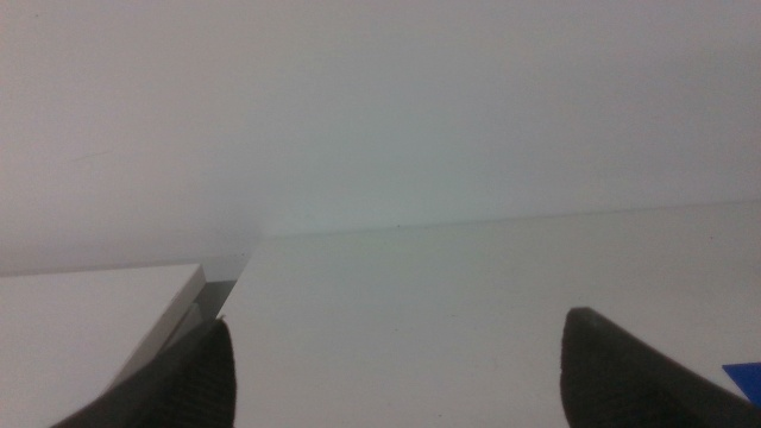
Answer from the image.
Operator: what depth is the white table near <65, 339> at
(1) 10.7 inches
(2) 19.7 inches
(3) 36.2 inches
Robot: (2)
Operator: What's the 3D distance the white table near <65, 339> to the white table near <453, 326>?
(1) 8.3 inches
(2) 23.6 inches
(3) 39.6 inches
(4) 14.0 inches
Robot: (4)
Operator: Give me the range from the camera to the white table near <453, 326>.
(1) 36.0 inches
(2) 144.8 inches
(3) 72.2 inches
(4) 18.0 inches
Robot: (4)
